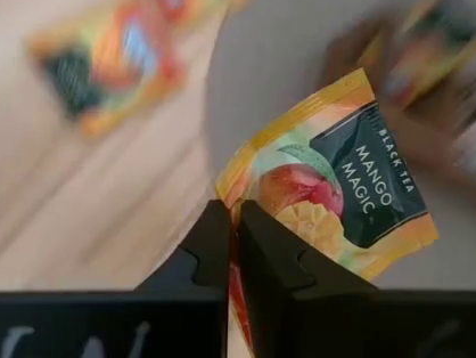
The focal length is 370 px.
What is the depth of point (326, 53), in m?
0.280
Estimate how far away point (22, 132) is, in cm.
19.9
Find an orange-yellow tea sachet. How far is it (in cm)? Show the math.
Position in the image: (104, 54)
Endpoints: (56, 91), (165, 26)
Size in pixels = sqrt((165 - 56)^2 + (91 - 26)^2) = 127 px
Actual size: about 8.0 cm
Distance = focal length * actual size / size in pixels = 370 * 8.0 / 127 = 23.3 cm
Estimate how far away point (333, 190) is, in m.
0.115
